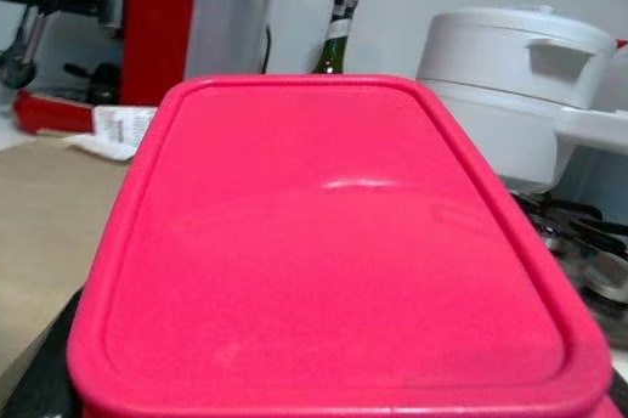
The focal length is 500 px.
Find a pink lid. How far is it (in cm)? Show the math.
Location: (340, 258)
Edge pixels: (88, 277), (566, 277)
Span in pixels = 566 − 88 = 478 px
Real span ≈ 6.1 cm
Distance from the camera = focal length × real span ÷ span in pixels = 500 × 6.1 ÷ 478 = 6.4 cm
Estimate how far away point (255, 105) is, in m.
0.095
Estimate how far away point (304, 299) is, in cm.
6.2
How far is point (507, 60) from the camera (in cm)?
48.6
